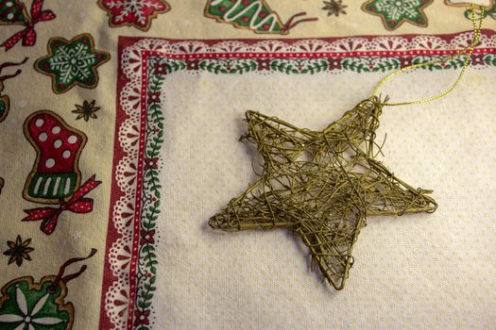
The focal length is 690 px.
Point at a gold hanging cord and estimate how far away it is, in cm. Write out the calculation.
Location: (440, 61)
Edge pixels: (383, 105), (483, 17)
Apparent span = sqrt((483 - 383)^2 + (105 - 17)^2) = 133 px
Real span: about 6.2 cm
Depth = focal length * real span / apparent span = 690 * 6.2 / 133 = 32.2 cm
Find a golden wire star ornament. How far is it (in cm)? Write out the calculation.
Location: (320, 187)
Edge pixels: (209, 221), (428, 190)
Apparent span = sqrt((428 - 209)^2 + (221 - 190)^2) = 221 px
Real span: about 9.4 cm
Depth = focal length * real span / apparent span = 690 * 9.4 / 221 = 29.3 cm
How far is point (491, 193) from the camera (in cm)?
29.9
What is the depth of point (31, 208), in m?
0.297
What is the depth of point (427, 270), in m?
0.290
